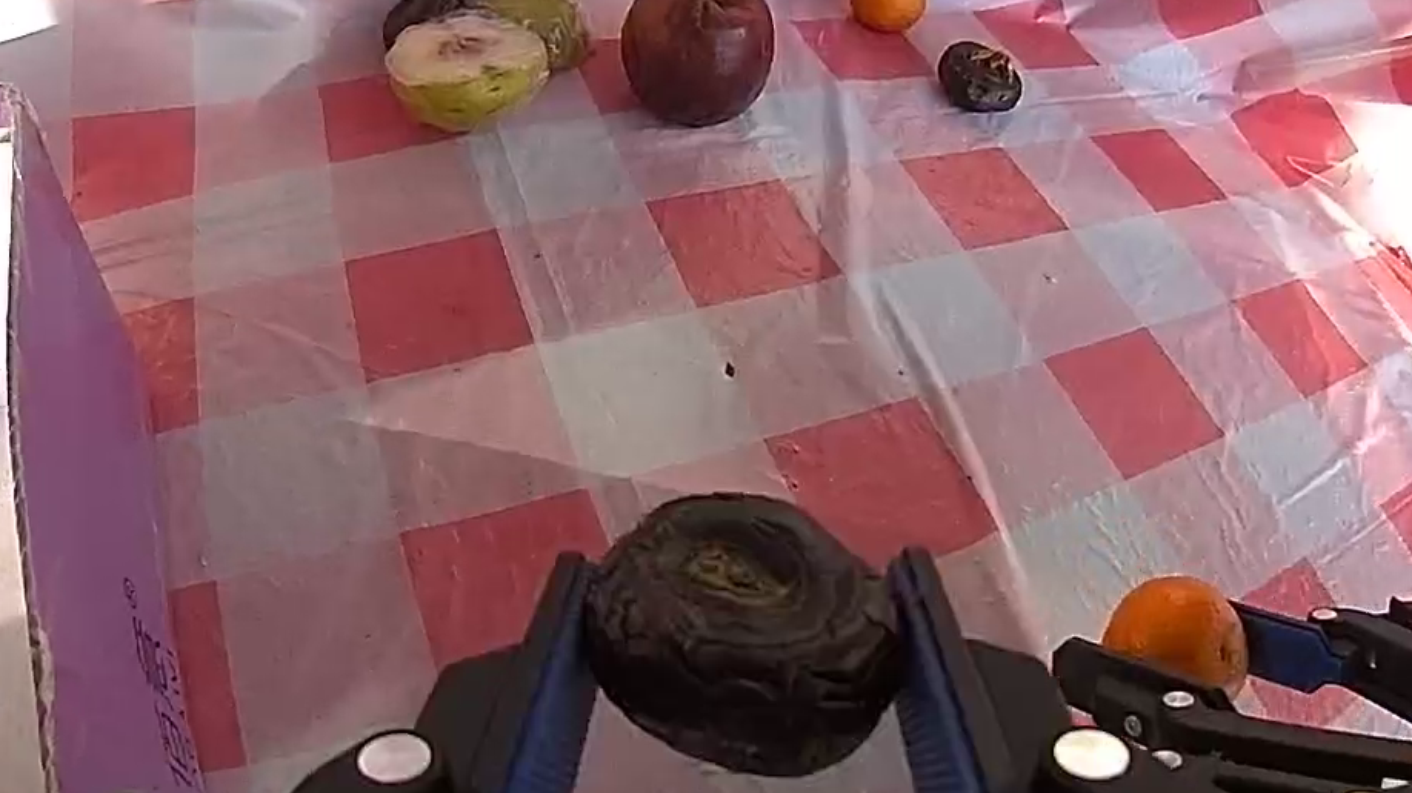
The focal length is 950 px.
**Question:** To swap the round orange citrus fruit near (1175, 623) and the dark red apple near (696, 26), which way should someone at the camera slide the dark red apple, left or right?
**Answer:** right

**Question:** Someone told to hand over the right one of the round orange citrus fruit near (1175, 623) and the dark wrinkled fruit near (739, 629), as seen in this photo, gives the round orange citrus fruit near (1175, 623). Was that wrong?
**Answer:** no

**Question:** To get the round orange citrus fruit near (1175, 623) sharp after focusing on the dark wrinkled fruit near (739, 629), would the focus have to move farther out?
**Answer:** yes

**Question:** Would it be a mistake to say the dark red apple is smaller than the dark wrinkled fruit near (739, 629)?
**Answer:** yes

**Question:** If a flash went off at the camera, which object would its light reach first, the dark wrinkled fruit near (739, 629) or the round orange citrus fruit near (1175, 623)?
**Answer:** the dark wrinkled fruit

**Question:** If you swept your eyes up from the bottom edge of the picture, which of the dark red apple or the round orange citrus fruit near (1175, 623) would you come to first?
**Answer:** the round orange citrus fruit

